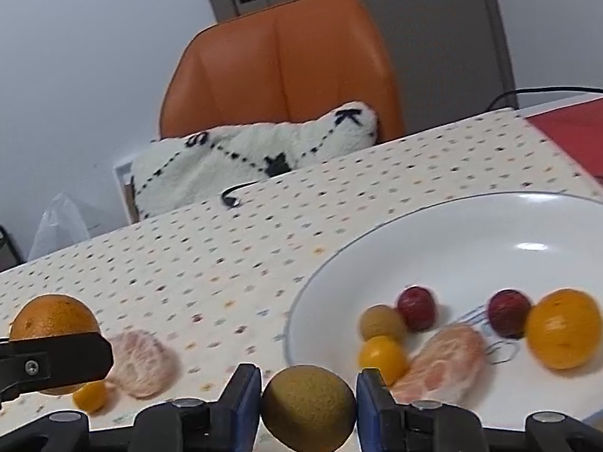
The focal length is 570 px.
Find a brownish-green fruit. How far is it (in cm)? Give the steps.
Position in the image: (306, 400)
Endpoints: (290, 446), (328, 371)
Span in the image = sqrt((328 - 290)**2 + (446 - 371)**2) = 84 px
Actual span ~ 2.0 cm
Distance = focal length * actual span / span in the image = 570 * 2.0 / 84 = 13.6 cm
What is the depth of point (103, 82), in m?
1.70
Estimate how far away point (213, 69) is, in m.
1.04
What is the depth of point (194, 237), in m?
0.54
